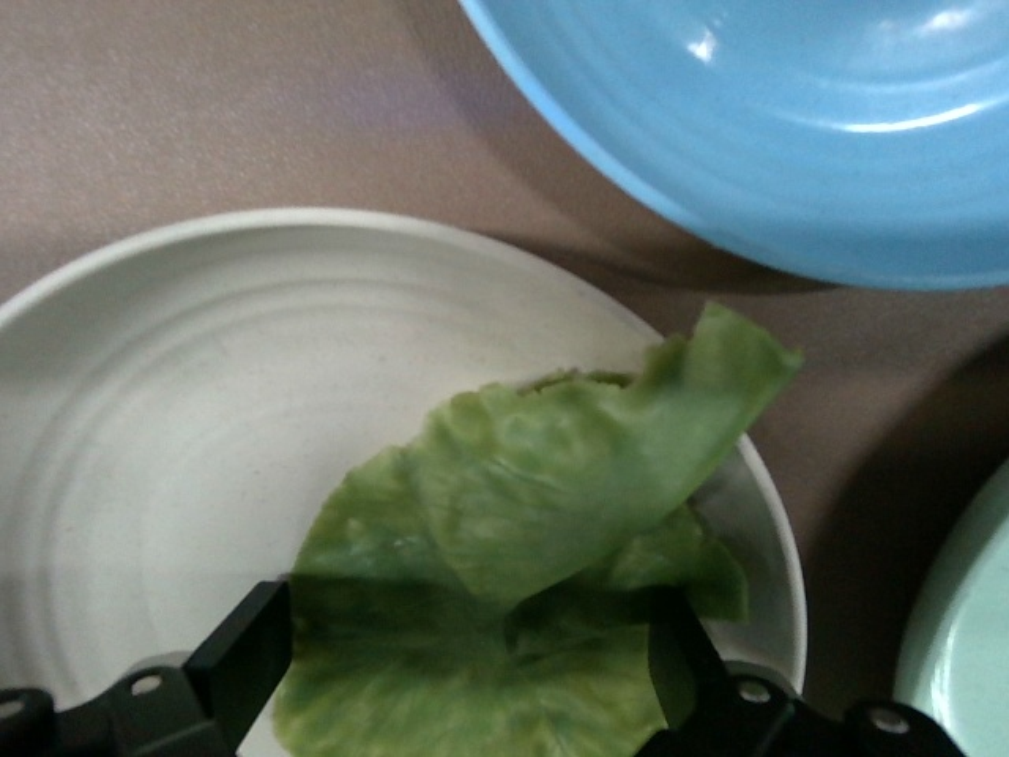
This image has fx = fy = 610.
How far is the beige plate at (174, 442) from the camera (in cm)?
12.8
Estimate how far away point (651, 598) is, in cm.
13.5
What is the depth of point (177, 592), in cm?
14.5
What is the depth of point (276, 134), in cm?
12.5
